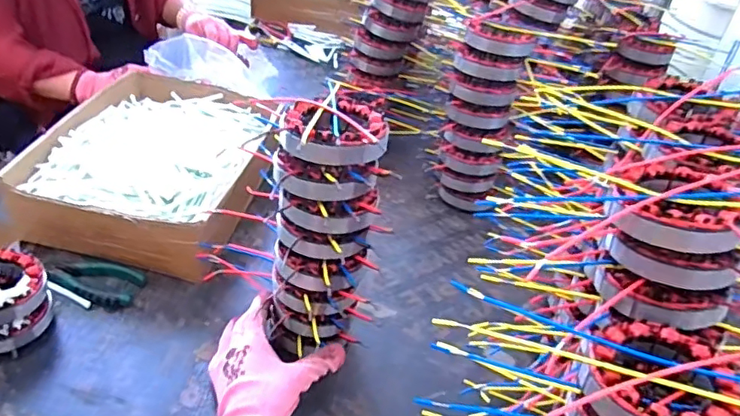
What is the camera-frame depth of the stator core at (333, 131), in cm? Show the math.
Edge pixels: (278, 131), (388, 131)
Actual size parallel to the image plane ≈ 8.9 cm
Apparent size = 388 − 278 = 110 px
Focal length ≈ 570 px
Distance from the camera = focal length × actual size ÷ apparent size = 570 × 8.9 ÷ 110 = 46.1 cm
